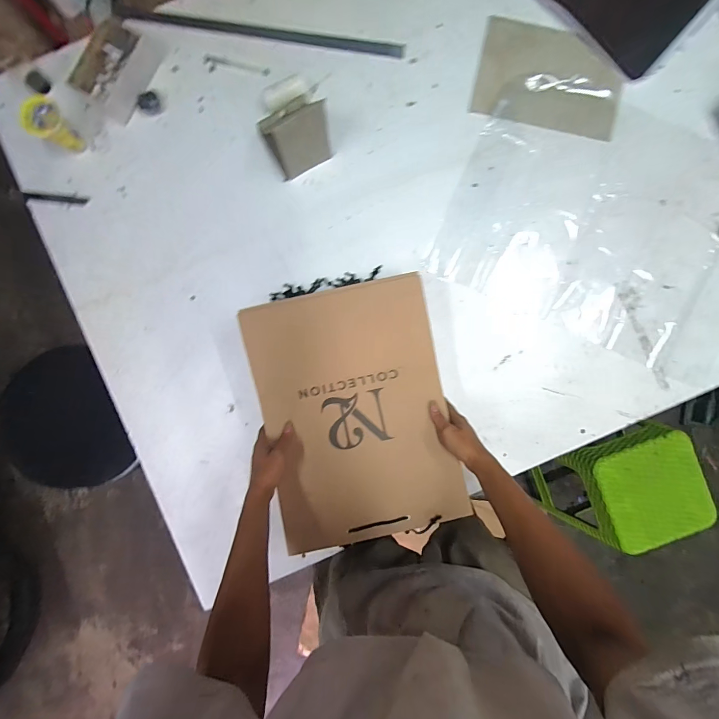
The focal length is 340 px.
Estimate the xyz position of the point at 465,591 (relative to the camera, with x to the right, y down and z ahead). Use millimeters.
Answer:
(170, 370, 539)

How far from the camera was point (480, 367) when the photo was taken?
0.728 metres

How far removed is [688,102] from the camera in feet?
2.430

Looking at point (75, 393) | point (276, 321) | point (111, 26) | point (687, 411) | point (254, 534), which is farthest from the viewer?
point (687, 411)

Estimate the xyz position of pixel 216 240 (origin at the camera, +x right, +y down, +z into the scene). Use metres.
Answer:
(-0.304, -0.252, 0.719)

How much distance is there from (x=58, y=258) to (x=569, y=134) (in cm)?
115.2

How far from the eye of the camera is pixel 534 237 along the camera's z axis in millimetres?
741

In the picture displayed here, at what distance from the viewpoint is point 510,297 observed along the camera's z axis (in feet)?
2.398

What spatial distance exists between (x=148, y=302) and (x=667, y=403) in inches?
45.38

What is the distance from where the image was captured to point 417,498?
2.010 feet

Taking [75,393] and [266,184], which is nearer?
[266,184]

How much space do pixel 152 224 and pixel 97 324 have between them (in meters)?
0.251

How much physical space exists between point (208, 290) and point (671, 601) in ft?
6.407

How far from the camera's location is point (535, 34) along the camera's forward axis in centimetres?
74.4

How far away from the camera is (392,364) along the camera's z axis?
2.053ft

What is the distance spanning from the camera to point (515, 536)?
0.462m

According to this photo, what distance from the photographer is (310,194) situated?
2.404ft

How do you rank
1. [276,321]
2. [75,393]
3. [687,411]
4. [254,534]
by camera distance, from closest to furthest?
[254,534]
[276,321]
[75,393]
[687,411]

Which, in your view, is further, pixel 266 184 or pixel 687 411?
pixel 687 411

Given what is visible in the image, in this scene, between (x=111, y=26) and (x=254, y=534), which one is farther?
(x=111, y=26)

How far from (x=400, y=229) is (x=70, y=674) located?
2277mm

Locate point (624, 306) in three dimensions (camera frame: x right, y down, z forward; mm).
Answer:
(577, -115, 734)

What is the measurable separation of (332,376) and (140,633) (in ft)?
5.657
